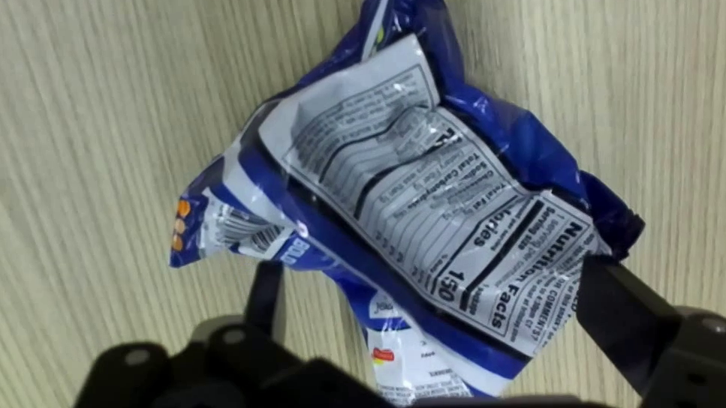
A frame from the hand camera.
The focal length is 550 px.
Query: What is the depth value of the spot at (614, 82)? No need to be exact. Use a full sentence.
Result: The spot at (614, 82) lies at roughly 20 centimeters from the camera.
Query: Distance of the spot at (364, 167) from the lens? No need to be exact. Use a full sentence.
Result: The spot at (364, 167) sits 16 centimeters from the camera.
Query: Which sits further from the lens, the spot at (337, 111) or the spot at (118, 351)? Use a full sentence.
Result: Of the spot at (118, 351) and the spot at (337, 111), the camera is farther from the spot at (337, 111).
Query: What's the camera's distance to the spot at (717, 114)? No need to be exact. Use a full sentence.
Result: Measured from the camera, the spot at (717, 114) is 21 centimeters away.
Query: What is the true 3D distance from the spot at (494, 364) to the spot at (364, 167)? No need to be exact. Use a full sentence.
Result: The estimated distance from the spot at (364, 167) to the spot at (494, 364) is 8 centimeters.
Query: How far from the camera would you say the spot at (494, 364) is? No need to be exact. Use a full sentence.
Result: The spot at (494, 364) is at a depth of 18 centimeters.
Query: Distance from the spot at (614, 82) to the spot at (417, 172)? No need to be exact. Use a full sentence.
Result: The segment joining the spot at (417, 172) and the spot at (614, 82) has a length of 9 centimeters.
